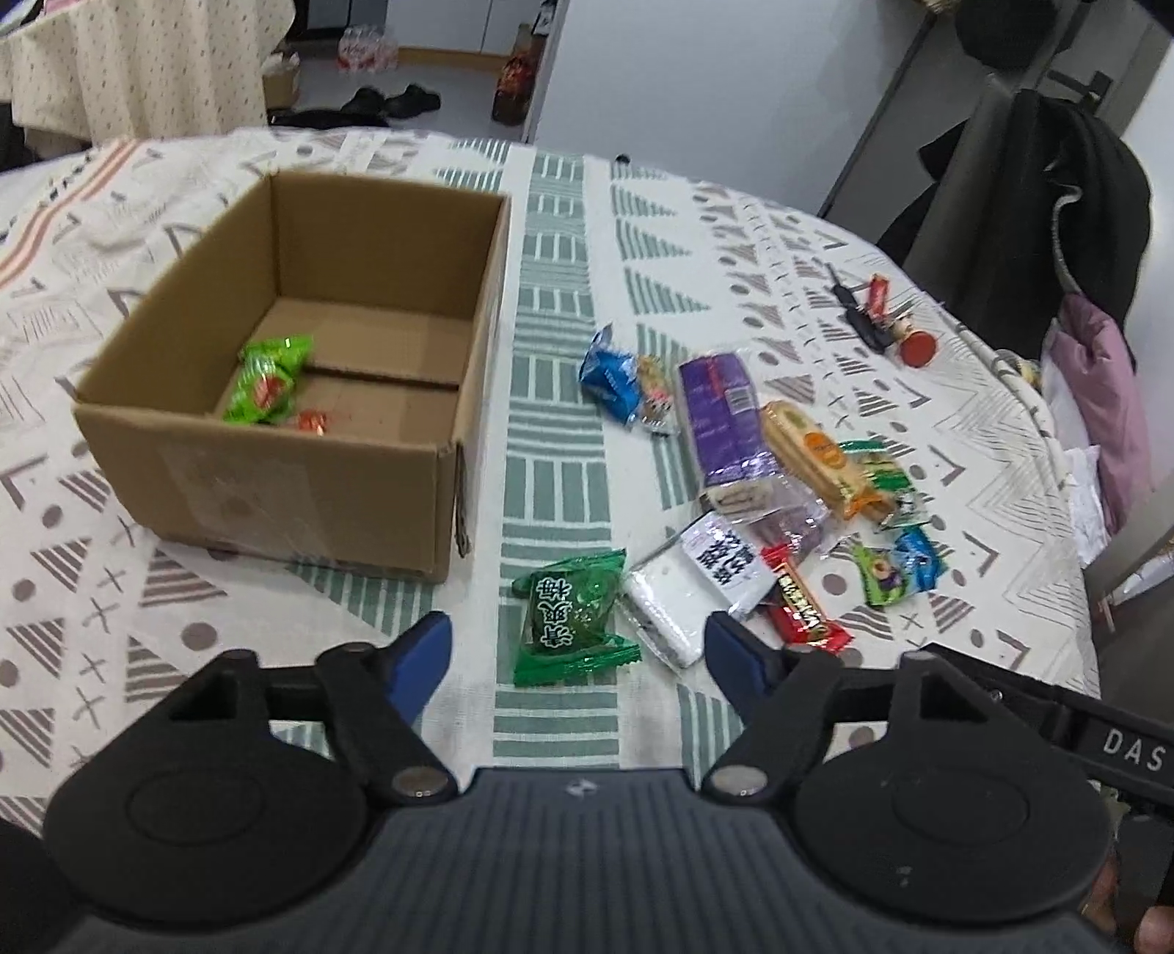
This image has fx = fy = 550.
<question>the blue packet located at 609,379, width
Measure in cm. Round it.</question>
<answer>Somewhere near 4 cm.</answer>
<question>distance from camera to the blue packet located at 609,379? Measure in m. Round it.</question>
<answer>0.32 m from the camera.</answer>
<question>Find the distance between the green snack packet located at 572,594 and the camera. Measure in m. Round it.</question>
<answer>It's 0.23 m away.</answer>
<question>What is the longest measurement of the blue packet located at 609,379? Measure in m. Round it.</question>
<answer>Approximately 0.05 m.</answer>
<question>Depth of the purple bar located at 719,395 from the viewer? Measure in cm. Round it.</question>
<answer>Its depth is about 33 cm.</answer>
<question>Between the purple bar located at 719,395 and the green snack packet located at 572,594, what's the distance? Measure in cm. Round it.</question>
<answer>Around 17 cm, point to point.</answer>
